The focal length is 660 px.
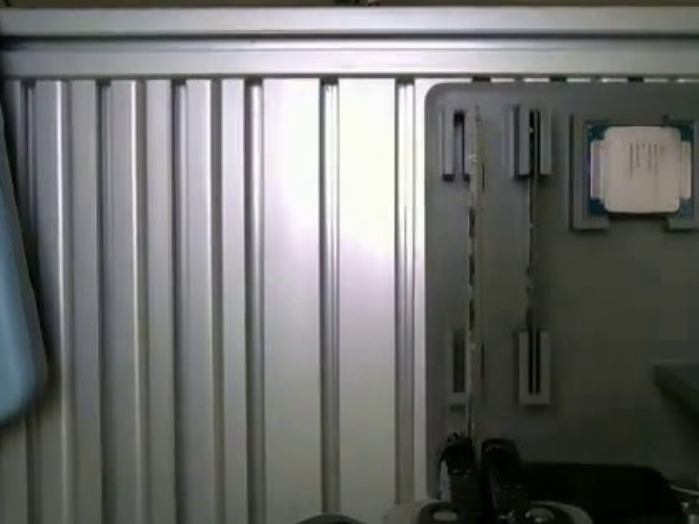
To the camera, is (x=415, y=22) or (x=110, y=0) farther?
(x=110, y=0)

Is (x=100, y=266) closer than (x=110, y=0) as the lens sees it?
Yes

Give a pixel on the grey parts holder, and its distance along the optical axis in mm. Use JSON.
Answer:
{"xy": [621, 343], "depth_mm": 318}

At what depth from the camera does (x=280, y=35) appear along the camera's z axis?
346 millimetres

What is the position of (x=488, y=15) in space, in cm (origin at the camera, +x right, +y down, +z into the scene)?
(7.2, -12.7, 33.2)

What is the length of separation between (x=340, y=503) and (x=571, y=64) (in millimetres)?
259

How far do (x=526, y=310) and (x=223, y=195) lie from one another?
0.167m

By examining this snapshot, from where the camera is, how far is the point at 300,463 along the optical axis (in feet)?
1.140

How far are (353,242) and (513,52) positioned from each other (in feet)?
0.420

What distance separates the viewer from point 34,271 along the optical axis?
36.2 cm

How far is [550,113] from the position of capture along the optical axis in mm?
300

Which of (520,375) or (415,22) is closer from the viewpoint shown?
(520,375)

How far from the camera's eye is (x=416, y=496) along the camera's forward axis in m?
0.342

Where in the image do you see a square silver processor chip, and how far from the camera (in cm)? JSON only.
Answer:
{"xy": [638, 170], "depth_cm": 30.4}

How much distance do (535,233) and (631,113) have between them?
77mm

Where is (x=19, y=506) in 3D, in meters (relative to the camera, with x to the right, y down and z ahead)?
(-0.175, 0.131, 0.366)

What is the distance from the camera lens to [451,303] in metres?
0.327

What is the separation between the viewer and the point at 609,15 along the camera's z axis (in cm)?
32.4

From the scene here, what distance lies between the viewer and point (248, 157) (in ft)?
1.150
